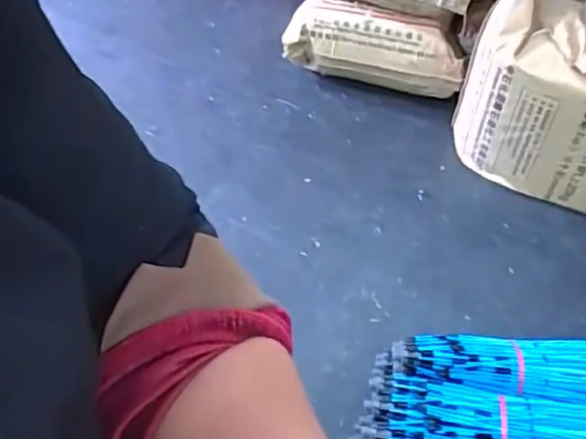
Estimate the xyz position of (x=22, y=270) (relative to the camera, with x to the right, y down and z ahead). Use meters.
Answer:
(-0.069, 0.013, 0.160)

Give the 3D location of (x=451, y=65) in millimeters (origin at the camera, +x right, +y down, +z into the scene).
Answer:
(430, -417, 1574)

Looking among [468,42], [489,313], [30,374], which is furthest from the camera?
[468,42]

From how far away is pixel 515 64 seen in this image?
121.9 cm

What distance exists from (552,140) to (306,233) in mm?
608

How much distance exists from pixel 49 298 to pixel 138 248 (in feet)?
0.265

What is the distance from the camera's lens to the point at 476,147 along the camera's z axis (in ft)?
4.814

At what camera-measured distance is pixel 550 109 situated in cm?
125.5

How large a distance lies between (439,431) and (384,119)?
42.41 inches

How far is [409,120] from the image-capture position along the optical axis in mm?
1648

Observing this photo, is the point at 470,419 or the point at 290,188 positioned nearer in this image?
the point at 470,419

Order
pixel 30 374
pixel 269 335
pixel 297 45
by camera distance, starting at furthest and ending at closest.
pixel 297 45
pixel 269 335
pixel 30 374

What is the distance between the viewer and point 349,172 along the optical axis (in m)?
1.527

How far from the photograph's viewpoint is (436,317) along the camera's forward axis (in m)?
1.212

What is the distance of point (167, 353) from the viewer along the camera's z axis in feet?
0.781

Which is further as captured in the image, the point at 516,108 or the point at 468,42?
the point at 468,42

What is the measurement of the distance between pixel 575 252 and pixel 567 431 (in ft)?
2.394

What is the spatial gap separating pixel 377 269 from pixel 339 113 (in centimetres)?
56.4

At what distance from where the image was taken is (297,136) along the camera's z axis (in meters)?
1.598

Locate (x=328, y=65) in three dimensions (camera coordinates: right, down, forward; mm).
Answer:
(108, -462, 1776)

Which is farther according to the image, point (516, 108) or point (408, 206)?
point (408, 206)

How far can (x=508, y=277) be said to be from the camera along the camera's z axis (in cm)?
131.4

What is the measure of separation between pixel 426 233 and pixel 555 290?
0.311 metres
